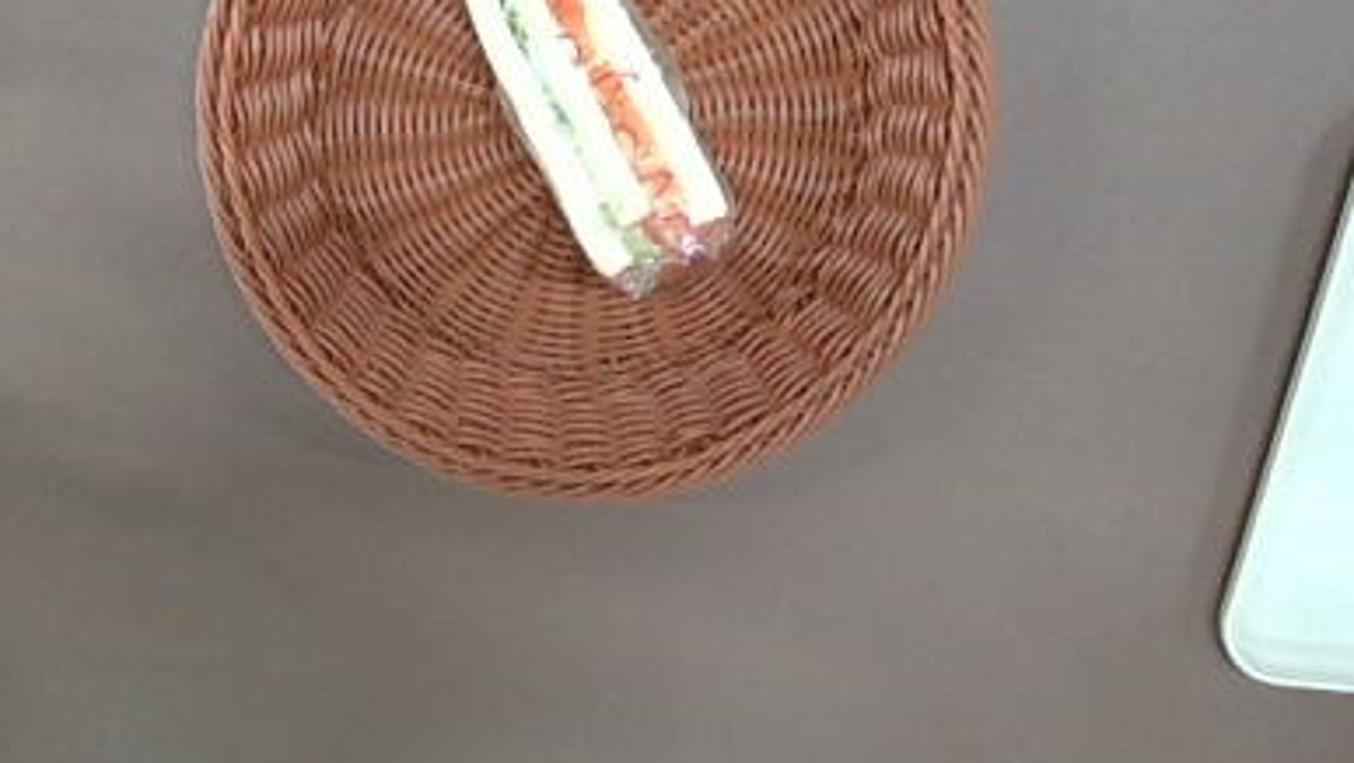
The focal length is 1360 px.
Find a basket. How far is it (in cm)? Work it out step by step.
Pixel: (351, 169)
Opposite edges: (197, 96), (988, 96)
Apparent size = 988 − 197 = 791 px
True size ≈ 28.9 cm
Distance from the camera = focal length × true size / apparent size = 1360 × 28.9 / 791 = 49.7 cm
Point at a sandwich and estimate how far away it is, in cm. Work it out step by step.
Pixel: (593, 99)
Opposite edges: (521, 137), (660, 63)
Apparent size = √((660 − 521)² + (137 − 63)²) = 157 px
True size ≈ 5.3 cm
Distance from the camera = focal length × true size / apparent size = 1360 × 5.3 / 157 = 45.9 cm
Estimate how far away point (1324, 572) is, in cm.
60.8
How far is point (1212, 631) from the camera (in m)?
0.622
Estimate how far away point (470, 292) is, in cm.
56.5
